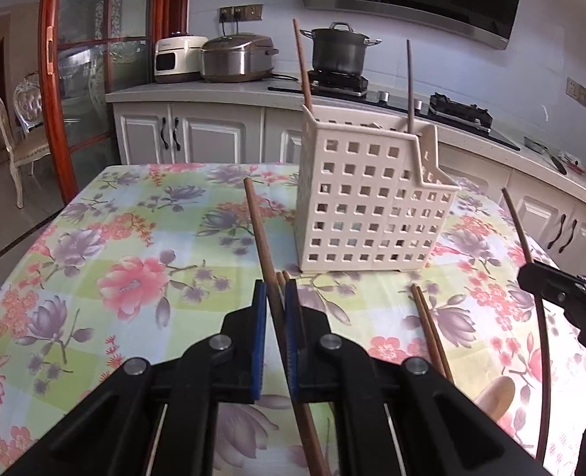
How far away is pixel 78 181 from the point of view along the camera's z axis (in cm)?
105.7

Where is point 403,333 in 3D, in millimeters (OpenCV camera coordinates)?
(99, 85, 223)

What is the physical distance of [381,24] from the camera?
898 mm

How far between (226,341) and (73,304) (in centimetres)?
22.6

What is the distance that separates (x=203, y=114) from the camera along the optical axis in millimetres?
823

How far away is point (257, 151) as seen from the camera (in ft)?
2.740

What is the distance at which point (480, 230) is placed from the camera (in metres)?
0.379

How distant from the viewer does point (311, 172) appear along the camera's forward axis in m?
0.212

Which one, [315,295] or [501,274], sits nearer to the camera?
[315,295]

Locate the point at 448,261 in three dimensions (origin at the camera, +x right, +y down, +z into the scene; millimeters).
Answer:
(196, 31, 311)

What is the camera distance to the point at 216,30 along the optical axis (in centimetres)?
113.7

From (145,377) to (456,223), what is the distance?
450mm

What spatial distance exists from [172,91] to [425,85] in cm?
104.4

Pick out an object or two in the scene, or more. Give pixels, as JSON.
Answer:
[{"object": "chopstick", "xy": [262, 235]}]

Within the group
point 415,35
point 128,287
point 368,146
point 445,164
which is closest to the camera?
point 368,146

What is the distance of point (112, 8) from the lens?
2.573ft

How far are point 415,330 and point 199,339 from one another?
0.186 meters

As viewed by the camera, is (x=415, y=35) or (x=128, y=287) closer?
(x=128, y=287)
